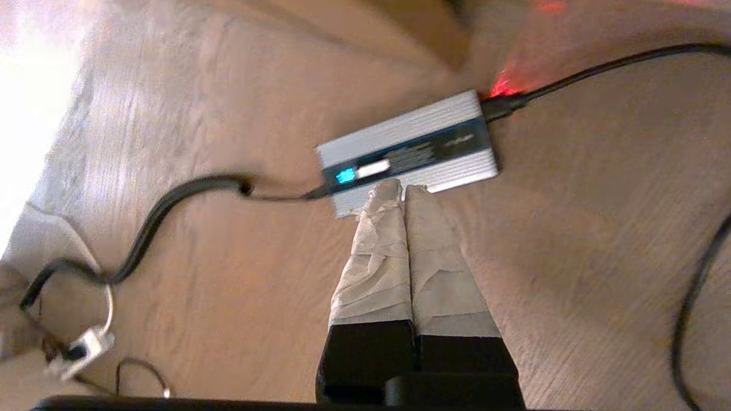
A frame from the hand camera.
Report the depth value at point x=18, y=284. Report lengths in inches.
36.8 inches

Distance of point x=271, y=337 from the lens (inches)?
27.2 inches

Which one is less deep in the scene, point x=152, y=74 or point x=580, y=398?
point x=580, y=398

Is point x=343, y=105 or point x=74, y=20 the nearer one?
point x=343, y=105

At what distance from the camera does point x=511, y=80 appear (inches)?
18.1 inches

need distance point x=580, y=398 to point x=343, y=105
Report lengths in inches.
19.8 inches

